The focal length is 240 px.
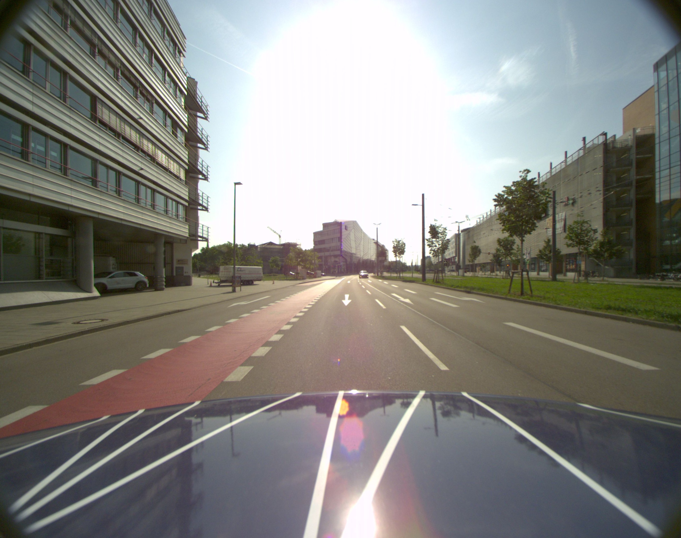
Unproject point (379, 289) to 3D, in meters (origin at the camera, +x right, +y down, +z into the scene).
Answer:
(3.06, 1.49, 19.58)

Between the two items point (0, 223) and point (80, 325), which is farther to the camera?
point (0, 223)

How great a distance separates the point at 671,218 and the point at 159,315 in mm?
54574

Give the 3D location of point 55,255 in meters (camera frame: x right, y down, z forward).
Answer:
(-15.13, -0.85, 12.65)

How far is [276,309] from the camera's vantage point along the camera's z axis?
1075 centimetres

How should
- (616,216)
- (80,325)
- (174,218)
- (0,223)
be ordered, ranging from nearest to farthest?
(80,325) < (0,223) < (174,218) < (616,216)

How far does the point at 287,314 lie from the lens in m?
9.31

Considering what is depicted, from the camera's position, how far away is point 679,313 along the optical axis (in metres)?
8.41

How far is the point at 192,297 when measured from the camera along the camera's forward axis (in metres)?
15.2

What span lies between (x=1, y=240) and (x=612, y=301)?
26.9 m

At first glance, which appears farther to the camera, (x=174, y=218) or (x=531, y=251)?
(x=531, y=251)

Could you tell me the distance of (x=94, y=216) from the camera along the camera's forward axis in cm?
1219

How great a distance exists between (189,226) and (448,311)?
25576mm

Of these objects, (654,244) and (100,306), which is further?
(654,244)

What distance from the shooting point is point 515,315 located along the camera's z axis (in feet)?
26.9

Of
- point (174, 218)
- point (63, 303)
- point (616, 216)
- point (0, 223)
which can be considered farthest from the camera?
point (616, 216)

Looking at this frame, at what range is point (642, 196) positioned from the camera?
3710cm

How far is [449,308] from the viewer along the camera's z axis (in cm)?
959

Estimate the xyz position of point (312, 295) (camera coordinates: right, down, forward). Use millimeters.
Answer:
(-2004, 1636, 16429)

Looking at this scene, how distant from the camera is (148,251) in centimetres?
2266

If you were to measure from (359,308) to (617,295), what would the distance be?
601 inches

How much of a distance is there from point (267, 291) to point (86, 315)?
40.9 feet

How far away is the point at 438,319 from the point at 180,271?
25324mm
